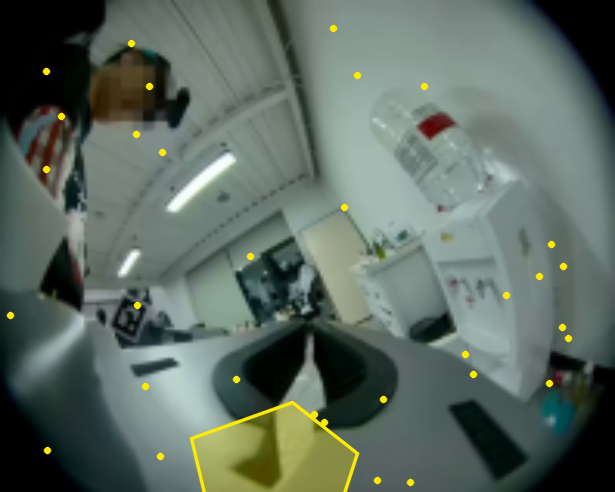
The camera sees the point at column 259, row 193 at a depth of 2.94 m.
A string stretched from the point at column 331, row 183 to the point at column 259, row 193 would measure 1.52 m.
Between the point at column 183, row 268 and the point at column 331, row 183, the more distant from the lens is the point at column 183, row 268.
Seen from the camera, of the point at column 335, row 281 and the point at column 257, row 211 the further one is the point at column 257, row 211.
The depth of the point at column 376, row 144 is 0.87 m.
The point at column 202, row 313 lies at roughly 3.06 m from the camera.
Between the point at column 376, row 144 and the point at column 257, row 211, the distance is 2.81 m.
